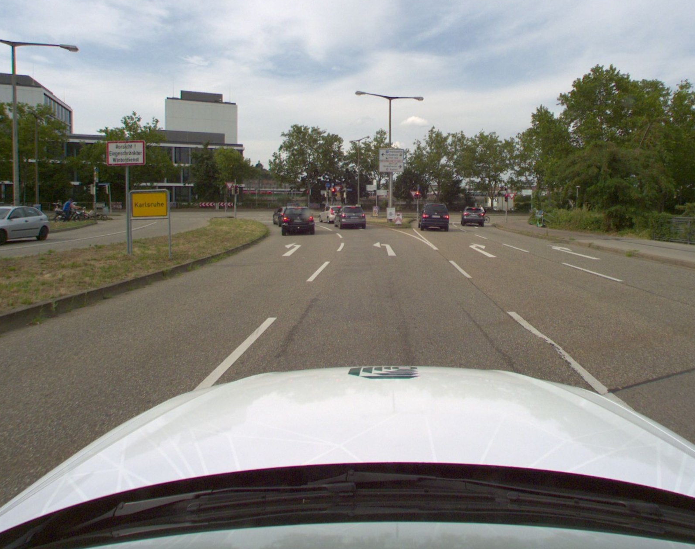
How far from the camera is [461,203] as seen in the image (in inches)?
2978

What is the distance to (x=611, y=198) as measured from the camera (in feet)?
70.7

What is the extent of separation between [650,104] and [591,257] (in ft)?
167

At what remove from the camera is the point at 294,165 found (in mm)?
63387

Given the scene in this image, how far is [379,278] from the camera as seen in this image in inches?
353

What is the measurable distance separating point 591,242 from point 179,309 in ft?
52.0

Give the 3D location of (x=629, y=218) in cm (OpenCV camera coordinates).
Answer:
(1531, -291, 2165)

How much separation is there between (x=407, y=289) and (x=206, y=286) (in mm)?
3817

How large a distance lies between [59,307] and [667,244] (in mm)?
18904

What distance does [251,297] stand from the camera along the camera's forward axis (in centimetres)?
728

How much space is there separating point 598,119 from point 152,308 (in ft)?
194

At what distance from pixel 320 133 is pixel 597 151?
50409 millimetres

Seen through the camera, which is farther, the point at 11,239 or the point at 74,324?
the point at 11,239

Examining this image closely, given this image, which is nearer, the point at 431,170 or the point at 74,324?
the point at 74,324

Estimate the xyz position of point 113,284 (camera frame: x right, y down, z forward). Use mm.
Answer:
(-4080, 113, 7830)

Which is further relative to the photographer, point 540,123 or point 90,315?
point 540,123

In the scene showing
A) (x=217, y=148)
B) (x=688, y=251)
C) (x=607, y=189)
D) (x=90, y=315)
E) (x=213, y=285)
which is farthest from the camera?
(x=217, y=148)

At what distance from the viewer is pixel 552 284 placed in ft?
27.0

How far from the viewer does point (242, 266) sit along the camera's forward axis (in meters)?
11.0

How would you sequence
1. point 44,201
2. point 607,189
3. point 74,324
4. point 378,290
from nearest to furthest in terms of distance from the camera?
1. point 74,324
2. point 378,290
3. point 607,189
4. point 44,201

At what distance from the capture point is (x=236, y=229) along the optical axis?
2321cm

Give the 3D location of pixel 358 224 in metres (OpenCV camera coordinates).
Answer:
(0.78, -3.27, 27.31)

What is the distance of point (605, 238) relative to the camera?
60.6ft
